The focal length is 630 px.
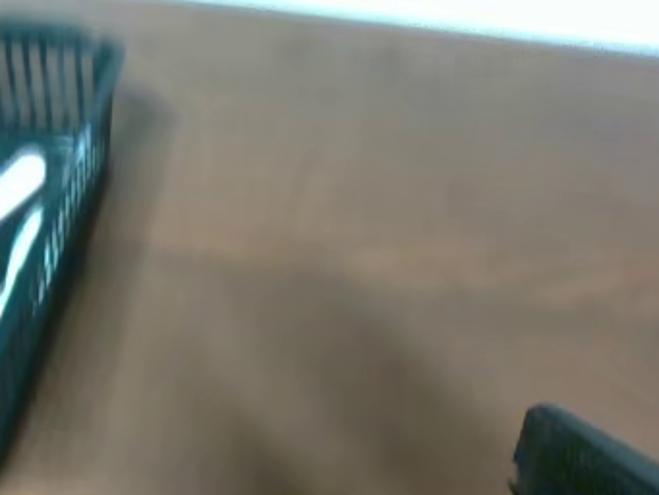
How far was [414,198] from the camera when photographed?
47.5 cm

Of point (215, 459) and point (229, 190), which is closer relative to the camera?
point (215, 459)

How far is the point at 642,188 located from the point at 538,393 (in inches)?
9.36

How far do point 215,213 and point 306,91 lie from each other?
178 millimetres

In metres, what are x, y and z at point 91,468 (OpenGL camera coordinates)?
(-0.114, -0.107, -0.291)

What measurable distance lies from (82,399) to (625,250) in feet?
1.238

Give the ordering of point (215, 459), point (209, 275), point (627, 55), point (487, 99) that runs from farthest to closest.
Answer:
point (627, 55), point (487, 99), point (209, 275), point (215, 459)

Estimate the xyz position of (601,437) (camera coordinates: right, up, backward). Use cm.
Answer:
(3.4, -2.4, -8.8)

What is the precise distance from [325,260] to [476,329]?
0.100 metres

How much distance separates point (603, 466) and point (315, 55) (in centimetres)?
55.6

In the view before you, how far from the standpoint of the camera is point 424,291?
414mm

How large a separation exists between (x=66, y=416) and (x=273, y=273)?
0.152 meters

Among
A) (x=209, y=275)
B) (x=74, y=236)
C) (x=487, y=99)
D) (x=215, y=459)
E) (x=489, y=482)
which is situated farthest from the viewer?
(x=487, y=99)

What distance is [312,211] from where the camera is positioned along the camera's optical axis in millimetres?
445

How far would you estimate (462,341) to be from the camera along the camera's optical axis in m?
0.392

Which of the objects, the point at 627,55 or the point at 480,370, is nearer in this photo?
the point at 480,370

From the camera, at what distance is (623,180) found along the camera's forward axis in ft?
1.759

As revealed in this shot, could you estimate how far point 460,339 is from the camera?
1.289 feet

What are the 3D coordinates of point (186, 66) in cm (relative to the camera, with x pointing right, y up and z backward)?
(-12.9, 16.3, -54.6)

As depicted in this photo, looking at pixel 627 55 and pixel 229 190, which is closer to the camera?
pixel 229 190

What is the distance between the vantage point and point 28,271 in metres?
0.269

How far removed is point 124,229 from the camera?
1.308ft

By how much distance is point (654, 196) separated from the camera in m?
0.529
